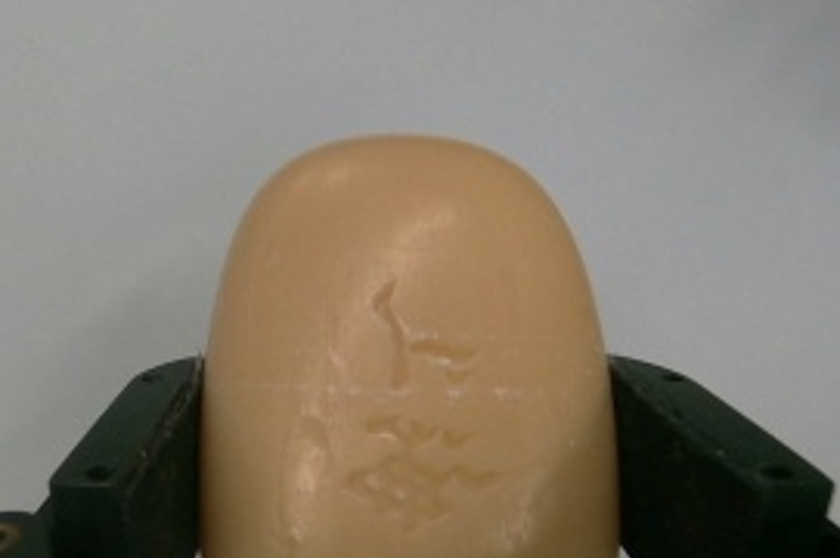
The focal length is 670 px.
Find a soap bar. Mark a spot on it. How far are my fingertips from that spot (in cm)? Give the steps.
Where the fingertips would meet: at (392, 404), depth ≈ 11.2 cm
Soap bar: at (410, 506), depth ≈ 7.1 cm
Forward = object depth - fingertip depth = 7.1 - 11.2 = -4.1 cm
Right of the fingertips ≈ -0.2 cm
Down from the fingertips ≈ 0.8 cm
Straight-line distance = sqrt(forward^2 + right^2 + down^2) = sqrt((-4.1)^2 + (-0.2)^2 + 0.8^2) = 4.2 cm
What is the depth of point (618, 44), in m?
0.23
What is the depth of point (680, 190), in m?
0.20
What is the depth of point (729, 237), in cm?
19.3
